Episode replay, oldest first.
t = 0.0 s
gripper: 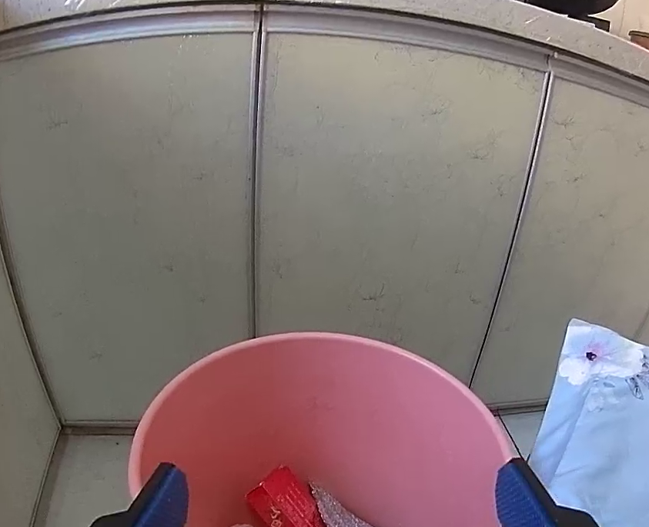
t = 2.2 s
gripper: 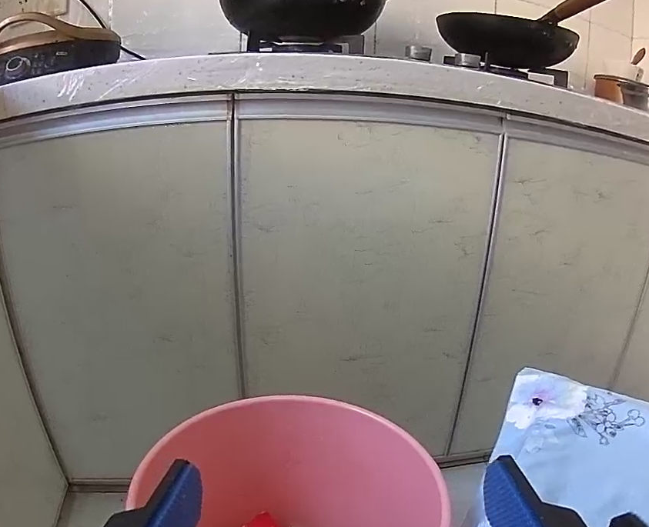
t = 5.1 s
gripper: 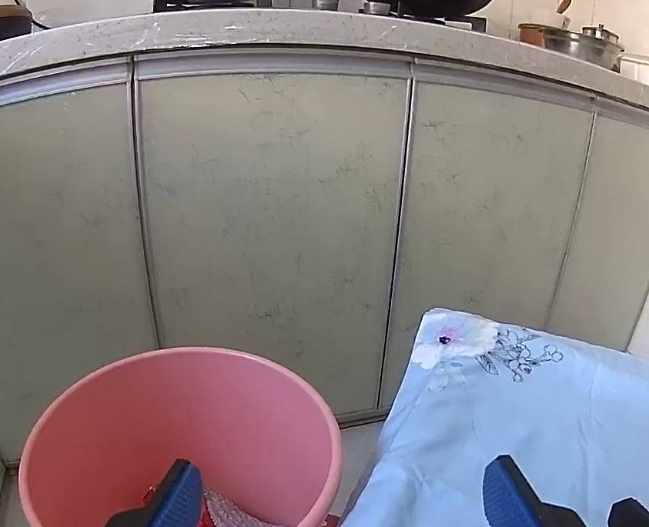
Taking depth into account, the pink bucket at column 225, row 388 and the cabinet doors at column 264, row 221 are 354 mm apart.
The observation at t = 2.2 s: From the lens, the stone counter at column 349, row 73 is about 597 mm away.
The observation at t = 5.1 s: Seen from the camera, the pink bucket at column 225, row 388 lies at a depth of 387 mm.
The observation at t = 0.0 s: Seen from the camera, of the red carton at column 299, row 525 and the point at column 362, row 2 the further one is the point at column 362, row 2.
